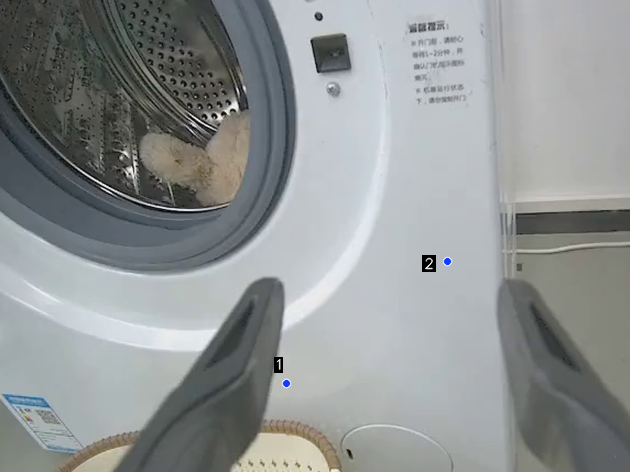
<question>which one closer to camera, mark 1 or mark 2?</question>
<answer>Looks like mark 2.</answer>
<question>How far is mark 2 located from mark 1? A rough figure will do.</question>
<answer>It comes to 21 centimeters.</answer>
